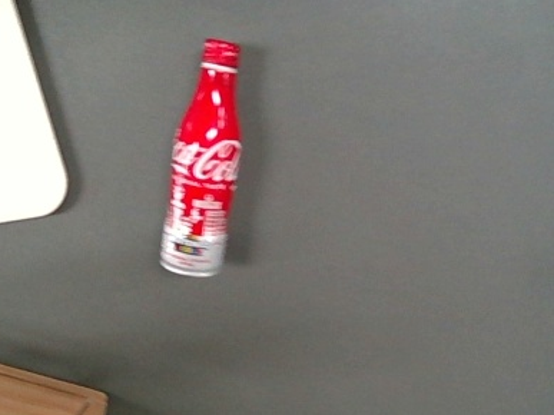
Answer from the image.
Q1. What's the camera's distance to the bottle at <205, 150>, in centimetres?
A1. About 42.5 cm

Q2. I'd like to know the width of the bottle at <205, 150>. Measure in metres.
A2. About 0.052 m

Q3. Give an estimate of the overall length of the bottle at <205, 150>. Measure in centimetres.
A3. About 18.5 cm

